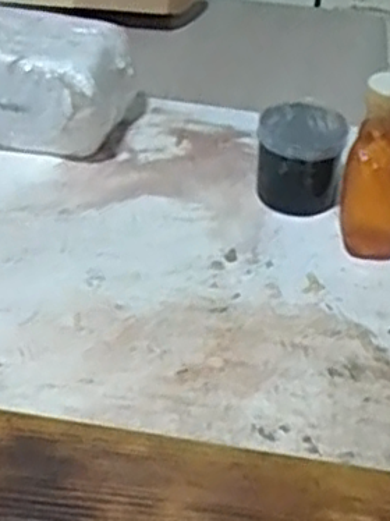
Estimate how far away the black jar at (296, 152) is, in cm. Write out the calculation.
Edge pixels: (302, 102), (302, 217)
True span ≈ 10.8 cm
Span in the image = 217 − 102 = 115 px
Focal length ≈ 870 px
Distance = focal length × true span / span in the image = 870 × 10.8 / 115 = 81.7 cm
